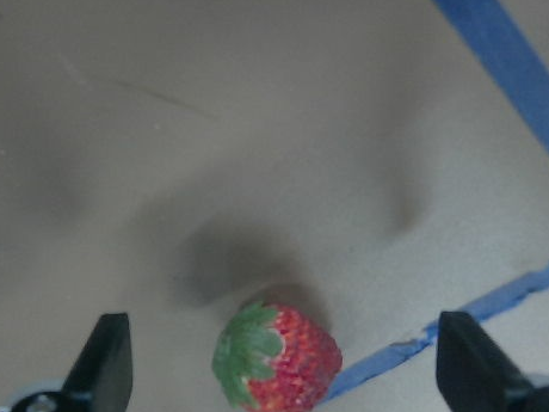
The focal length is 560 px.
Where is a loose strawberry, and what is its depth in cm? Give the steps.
Location: (277, 362)
Endpoints: (223, 330), (323, 396)
Size in the image = √((323 - 223)² + (396 - 330)²) = 120 px
Physical size ≈ 3.2 cm
Distance from the camera = focal length · physical size / size in the image = 560 · 3.2 / 120 = 14.9 cm
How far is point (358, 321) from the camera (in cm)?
17.0
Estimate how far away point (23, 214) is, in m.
0.15
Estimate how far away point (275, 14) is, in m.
0.12
